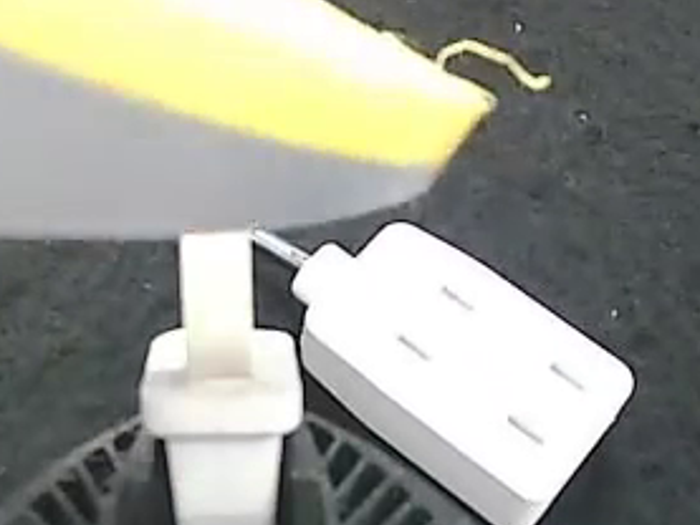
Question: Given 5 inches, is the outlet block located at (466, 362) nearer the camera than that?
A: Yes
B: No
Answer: B

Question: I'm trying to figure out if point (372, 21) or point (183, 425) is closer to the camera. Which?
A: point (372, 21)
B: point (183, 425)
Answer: B

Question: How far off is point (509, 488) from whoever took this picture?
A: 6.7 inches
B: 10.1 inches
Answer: A

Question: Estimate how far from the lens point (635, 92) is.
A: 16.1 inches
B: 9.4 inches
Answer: B

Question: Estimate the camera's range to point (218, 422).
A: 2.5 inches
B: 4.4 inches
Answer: B

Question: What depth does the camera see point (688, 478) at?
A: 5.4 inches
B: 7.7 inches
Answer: B

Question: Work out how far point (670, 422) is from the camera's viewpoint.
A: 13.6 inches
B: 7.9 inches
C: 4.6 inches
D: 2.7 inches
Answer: B

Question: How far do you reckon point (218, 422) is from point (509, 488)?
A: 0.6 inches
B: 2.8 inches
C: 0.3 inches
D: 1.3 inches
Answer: B

